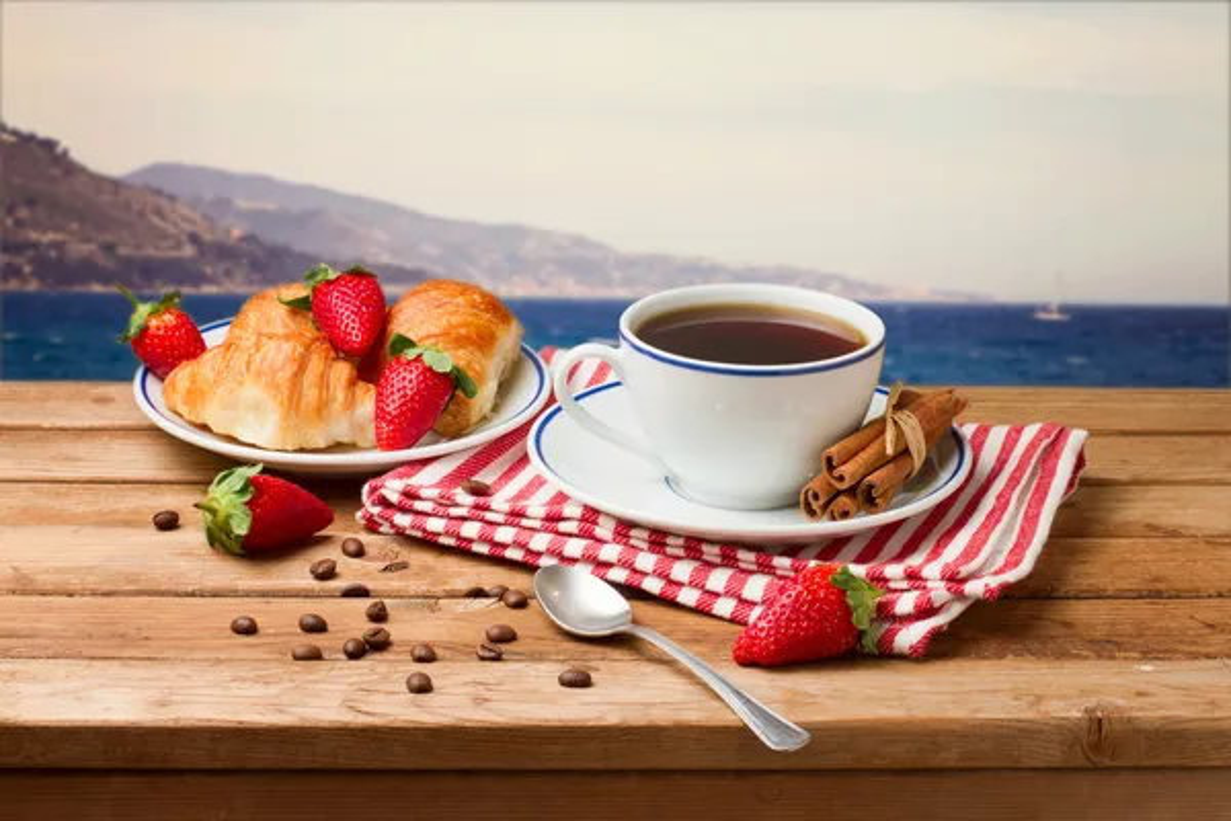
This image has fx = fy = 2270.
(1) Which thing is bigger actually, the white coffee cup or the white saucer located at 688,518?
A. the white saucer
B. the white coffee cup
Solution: A.
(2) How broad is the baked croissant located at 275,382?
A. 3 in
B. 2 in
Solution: A.
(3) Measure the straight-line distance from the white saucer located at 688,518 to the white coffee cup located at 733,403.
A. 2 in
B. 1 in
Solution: A.
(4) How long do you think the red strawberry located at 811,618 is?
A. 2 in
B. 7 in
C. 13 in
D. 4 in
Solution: A.
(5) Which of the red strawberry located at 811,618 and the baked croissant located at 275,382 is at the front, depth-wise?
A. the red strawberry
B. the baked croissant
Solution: A.
